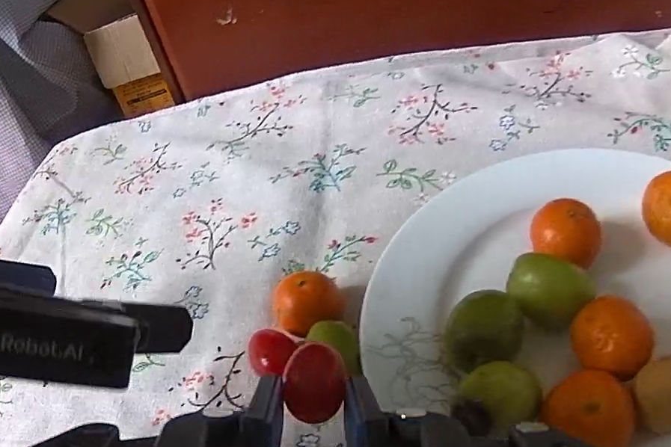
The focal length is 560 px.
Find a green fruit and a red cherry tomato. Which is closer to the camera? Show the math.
Green fruit: pixel (547, 285), depth: about 19.9 cm
Red cherry tomato: pixel (315, 377), depth: about 13.3 cm
Comparison: 13.3 < 19.9
Closer: red cherry tomato
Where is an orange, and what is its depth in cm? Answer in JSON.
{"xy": [610, 330], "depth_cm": 17.2}
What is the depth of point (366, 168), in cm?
32.4
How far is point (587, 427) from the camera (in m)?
0.153
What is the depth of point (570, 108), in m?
0.302
